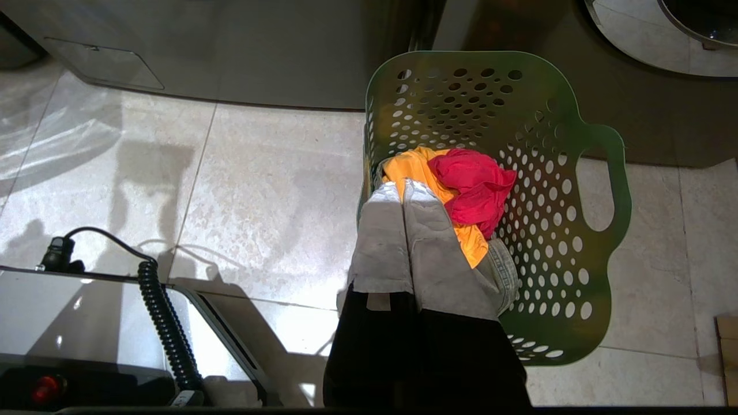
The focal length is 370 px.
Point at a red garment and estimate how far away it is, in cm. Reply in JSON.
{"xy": [467, 172], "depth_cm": 57.3}
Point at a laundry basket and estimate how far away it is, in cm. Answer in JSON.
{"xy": [485, 101], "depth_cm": 56.8}
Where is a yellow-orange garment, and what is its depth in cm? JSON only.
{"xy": [406, 165], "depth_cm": 63.1}
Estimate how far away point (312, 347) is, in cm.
64.5
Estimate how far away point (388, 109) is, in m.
0.559
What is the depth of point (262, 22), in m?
0.542
